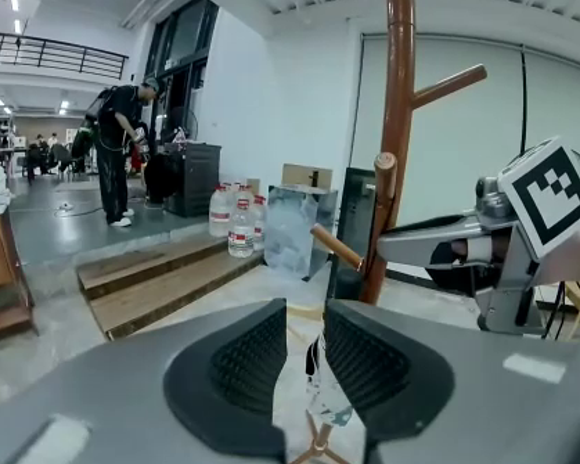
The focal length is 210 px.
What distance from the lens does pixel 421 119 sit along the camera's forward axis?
5.202ft

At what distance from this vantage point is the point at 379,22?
1.34m

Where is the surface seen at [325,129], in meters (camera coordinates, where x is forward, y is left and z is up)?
(1.941, -0.360, 1.041)

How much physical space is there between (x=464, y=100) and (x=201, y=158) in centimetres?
278.6

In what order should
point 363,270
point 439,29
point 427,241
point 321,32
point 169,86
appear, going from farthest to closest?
1. point 169,86
2. point 321,32
3. point 439,29
4. point 363,270
5. point 427,241

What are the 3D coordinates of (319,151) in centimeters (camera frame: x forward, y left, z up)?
(204.3, -29.7, 83.2)

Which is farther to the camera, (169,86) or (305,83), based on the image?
(169,86)

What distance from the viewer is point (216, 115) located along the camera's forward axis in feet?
8.65

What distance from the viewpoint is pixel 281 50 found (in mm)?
1919

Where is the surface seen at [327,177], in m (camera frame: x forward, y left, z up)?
(2.032, -0.376, 0.544)

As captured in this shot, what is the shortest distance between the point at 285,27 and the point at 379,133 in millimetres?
1709

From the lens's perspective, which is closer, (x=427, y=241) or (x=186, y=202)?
(x=427, y=241)

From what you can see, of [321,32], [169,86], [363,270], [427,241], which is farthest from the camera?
[169,86]

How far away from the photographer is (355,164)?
81.24 inches

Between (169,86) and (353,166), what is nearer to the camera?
(353,166)

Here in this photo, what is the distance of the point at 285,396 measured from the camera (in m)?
0.91

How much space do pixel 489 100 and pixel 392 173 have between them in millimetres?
2322

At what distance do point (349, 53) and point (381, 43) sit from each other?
39.9 centimetres

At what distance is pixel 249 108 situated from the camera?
233.2 centimetres

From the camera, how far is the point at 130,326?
1047mm

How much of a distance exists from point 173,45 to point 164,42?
19.68 inches

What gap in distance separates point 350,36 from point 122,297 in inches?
117.00

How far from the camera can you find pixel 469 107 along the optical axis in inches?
51.66
